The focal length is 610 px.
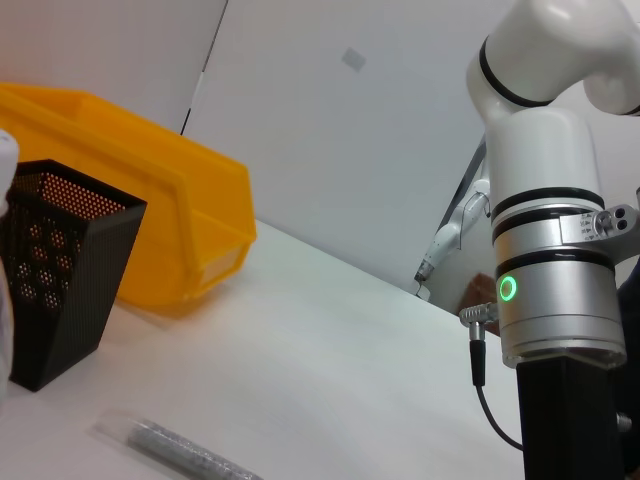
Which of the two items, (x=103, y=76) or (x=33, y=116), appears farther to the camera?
(x=103, y=76)

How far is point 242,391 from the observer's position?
437 millimetres

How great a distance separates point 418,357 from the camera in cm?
63.6

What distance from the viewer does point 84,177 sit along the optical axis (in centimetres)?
38.9

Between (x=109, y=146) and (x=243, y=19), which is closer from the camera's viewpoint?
(x=109, y=146)

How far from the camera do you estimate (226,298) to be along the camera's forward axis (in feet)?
1.904

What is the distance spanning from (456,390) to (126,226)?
1.222 feet

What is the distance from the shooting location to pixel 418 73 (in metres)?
0.817

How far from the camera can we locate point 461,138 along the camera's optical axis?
818 millimetres

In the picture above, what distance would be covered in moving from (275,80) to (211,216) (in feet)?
1.153

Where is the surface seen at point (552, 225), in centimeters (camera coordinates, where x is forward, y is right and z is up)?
(32.4, 12.6, 0.9)

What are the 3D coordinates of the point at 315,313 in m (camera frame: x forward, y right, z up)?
(0.635, 0.002, -0.074)

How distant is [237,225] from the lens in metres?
0.582

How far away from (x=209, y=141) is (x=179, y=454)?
2.082 feet

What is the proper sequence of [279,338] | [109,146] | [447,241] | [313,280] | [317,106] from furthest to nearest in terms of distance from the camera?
[447,241]
[317,106]
[313,280]
[279,338]
[109,146]

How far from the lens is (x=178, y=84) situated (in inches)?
33.28

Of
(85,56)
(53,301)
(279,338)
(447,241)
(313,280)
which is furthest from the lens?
(447,241)

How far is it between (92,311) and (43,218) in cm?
7.5

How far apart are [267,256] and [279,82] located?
10.61 inches

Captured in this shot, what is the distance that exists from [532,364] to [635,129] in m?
2.720

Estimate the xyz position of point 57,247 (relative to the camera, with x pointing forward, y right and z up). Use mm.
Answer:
(327, -136, -2)

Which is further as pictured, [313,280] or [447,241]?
[447,241]

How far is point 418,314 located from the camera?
2.530 ft
